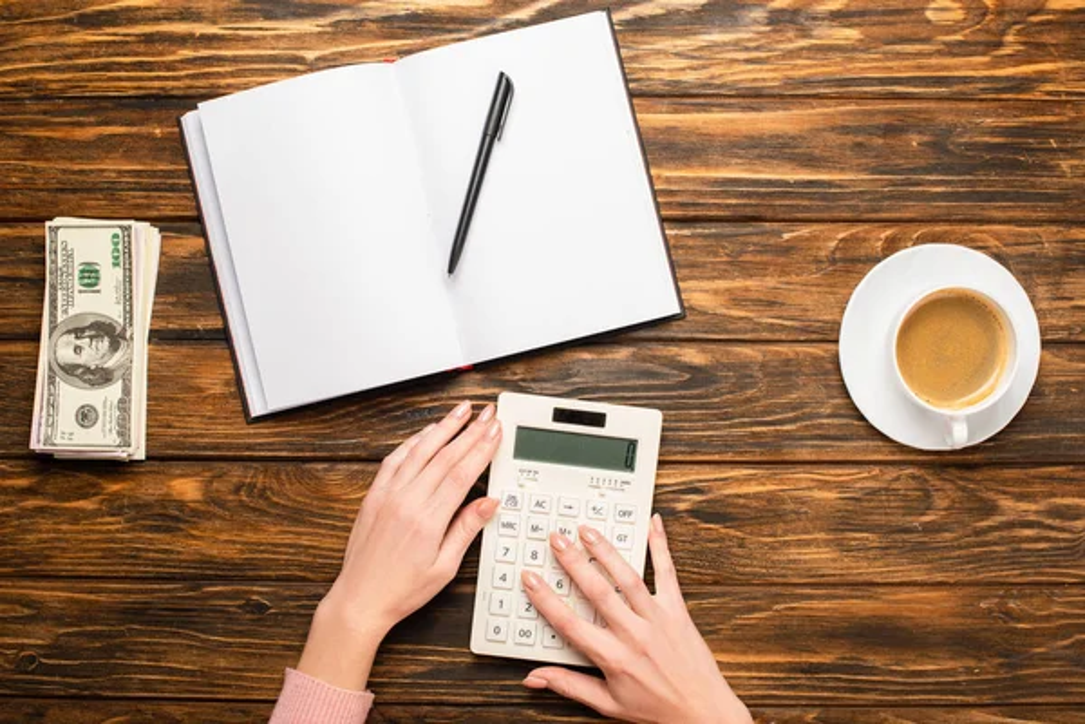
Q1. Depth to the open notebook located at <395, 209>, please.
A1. I'd estimate 983 millimeters.

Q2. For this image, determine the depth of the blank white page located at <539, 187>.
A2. Somewhere near 989 millimeters.

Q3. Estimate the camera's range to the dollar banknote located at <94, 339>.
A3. 990 millimeters from the camera.

